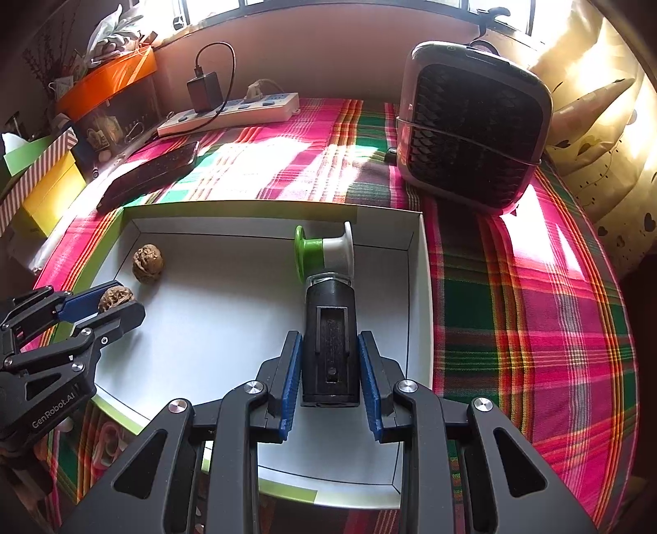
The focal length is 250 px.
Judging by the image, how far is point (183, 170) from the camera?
9.44 inches

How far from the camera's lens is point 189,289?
0.506 ft

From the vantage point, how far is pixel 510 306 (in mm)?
137

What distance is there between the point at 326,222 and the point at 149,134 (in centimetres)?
53.5

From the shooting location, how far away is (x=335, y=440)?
0.10 metres

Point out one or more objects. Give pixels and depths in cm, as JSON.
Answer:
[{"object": "small heater", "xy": [472, 127], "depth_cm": 12.9}, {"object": "brown walnut", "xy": [116, 299], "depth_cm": 12.3}, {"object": "charger", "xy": [204, 93], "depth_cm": 28.8}, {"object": "black phone", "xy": [152, 172], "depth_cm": 24.1}]

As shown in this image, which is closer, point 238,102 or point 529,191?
point 529,191

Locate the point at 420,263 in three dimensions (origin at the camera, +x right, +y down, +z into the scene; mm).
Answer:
(50, -6, 128)

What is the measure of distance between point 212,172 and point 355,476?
288mm

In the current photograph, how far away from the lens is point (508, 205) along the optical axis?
0.16 m

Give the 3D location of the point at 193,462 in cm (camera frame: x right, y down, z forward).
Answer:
(-4.0, 5.7, 5.3)

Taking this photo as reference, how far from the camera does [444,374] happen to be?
0.12m

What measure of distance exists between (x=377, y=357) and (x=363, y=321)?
0.04 m

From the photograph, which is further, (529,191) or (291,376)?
(529,191)

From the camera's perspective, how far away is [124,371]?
0.396 feet

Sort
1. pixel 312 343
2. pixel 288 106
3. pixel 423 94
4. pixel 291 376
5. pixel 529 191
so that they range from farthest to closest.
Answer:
1. pixel 288 106
2. pixel 529 191
3. pixel 423 94
4. pixel 312 343
5. pixel 291 376

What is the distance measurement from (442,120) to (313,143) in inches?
6.25

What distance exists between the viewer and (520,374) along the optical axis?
11.1 centimetres
